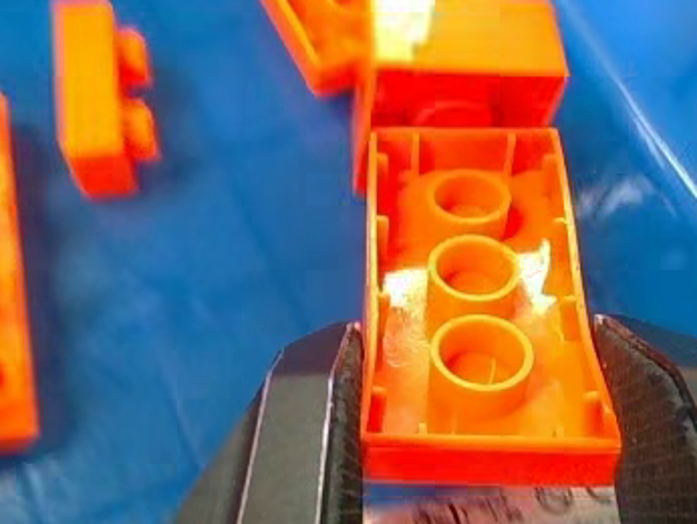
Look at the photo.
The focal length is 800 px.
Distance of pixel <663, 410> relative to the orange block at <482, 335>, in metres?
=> 0.028 m.
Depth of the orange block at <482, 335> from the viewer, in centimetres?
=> 9.9 cm.
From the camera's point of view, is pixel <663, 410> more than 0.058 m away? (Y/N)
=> Y.
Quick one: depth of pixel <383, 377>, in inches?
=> 3.9 in.
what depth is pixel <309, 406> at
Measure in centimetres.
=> 7.7 cm.
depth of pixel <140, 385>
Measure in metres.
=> 0.123 m.
